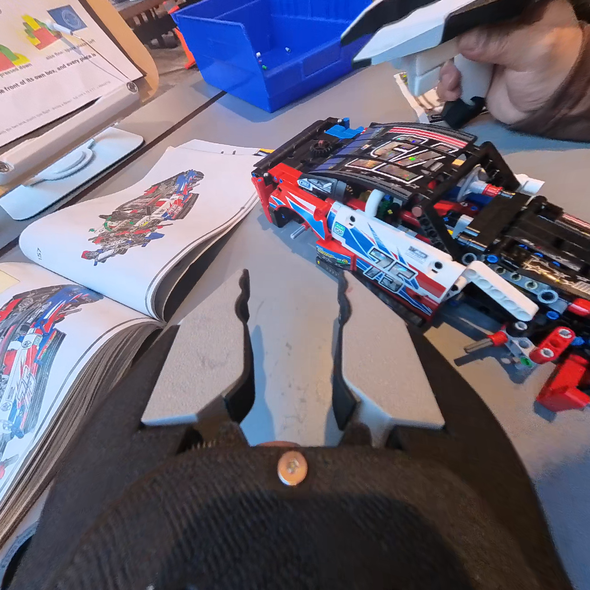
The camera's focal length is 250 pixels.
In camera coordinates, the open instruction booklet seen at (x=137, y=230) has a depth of 9.5 in.
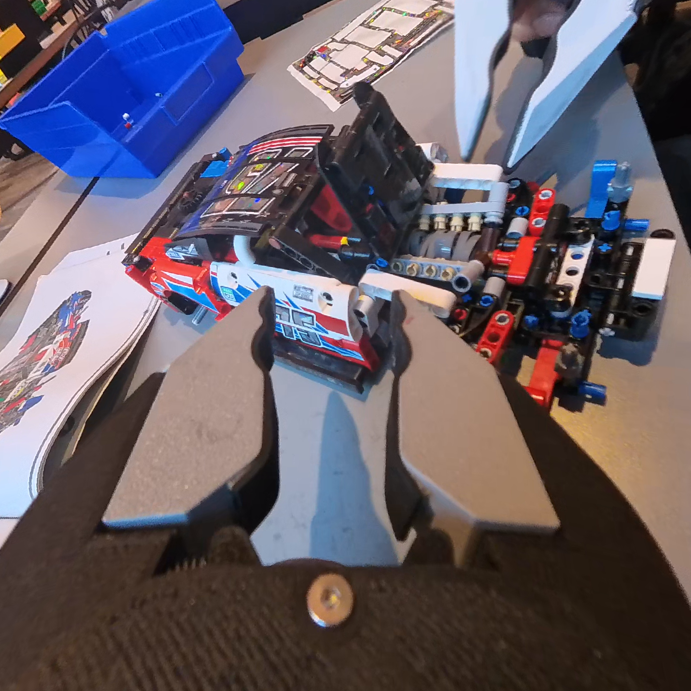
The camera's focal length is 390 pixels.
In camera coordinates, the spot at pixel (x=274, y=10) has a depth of 20.5 in.
